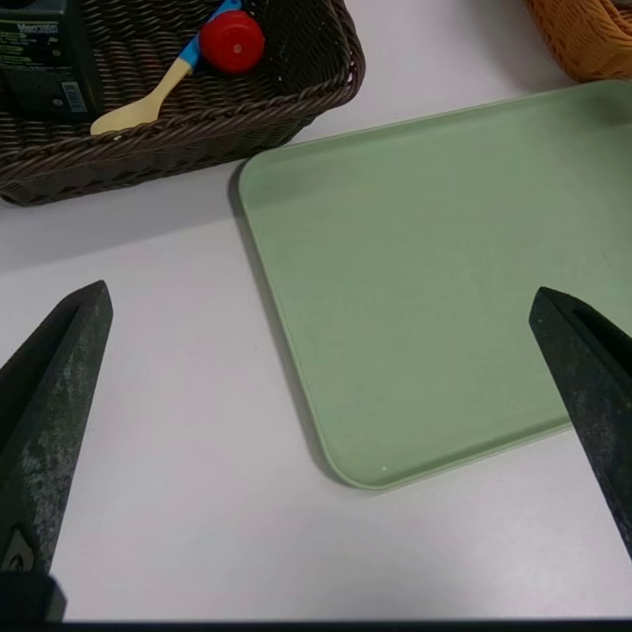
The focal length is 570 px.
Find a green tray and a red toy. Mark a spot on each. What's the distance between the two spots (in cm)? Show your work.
Green tray: pixel (427, 216), depth: about 45.0 cm
Red toy: pixel (231, 38), depth: about 43.8 cm
Gap across the image: about 20.7 cm
Depth gap = 45.0 - 43.8 = 1.2 cm
Straight-line distance = sqrt(gap across the image^2 + depth gap^2) = sqrt(20.7^2 + 1.2^2) = 20.7 cm
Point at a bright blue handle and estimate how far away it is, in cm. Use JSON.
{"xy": [184, 55], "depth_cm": 45.1}
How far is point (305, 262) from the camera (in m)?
0.43
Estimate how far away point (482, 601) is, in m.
0.36
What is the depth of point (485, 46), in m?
0.52
